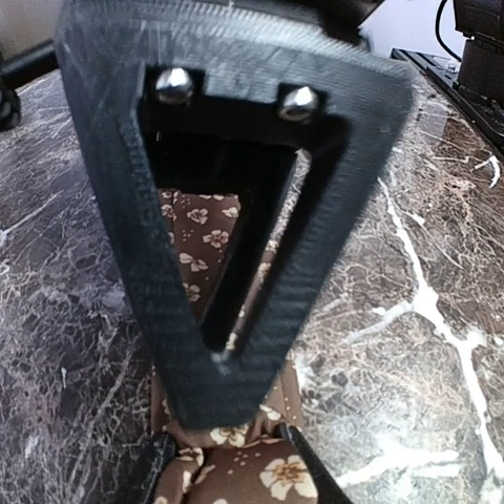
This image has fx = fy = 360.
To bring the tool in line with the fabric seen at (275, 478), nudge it right.
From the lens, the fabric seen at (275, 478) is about 0.068 m away.
